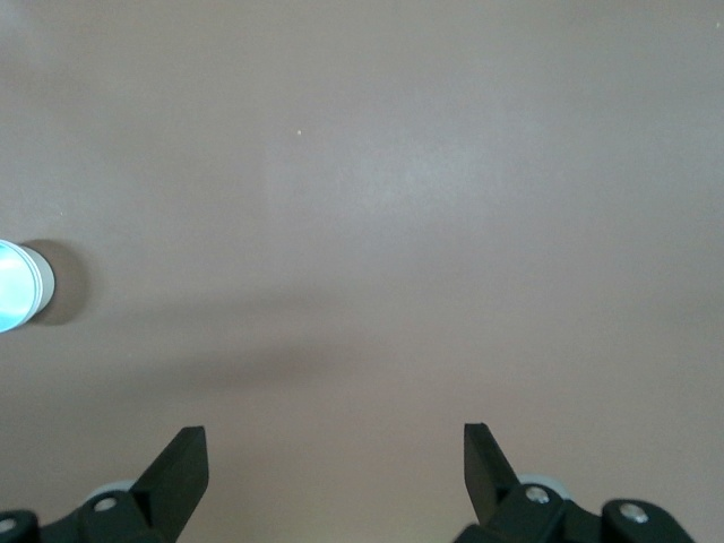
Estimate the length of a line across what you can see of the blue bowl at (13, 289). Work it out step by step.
Physical size ≈ 9.5 cm
Edges: (27, 248), (27, 321)
Apparent size = 321 - 248 = 73 px
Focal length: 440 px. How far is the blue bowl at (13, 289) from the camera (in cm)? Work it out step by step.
Distance from the camera = focal length * physical size / apparent size = 440 * 9.5 / 73 = 57.3 cm
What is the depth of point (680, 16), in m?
0.605
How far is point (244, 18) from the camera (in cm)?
58.2
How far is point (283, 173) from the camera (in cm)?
60.7
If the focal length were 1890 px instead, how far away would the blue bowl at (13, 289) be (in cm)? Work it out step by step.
Distance from the camera = focal length * physical size / apparent size = 1890 * 9.5 / 73 = 246.0 cm
